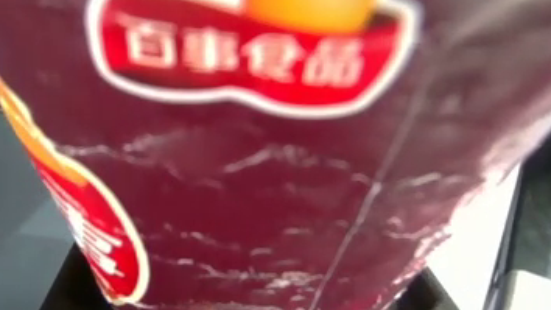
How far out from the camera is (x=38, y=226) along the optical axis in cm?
25.9

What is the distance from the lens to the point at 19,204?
26.4 cm

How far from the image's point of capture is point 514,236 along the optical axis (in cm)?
49.2

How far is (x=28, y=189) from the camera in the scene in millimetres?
272
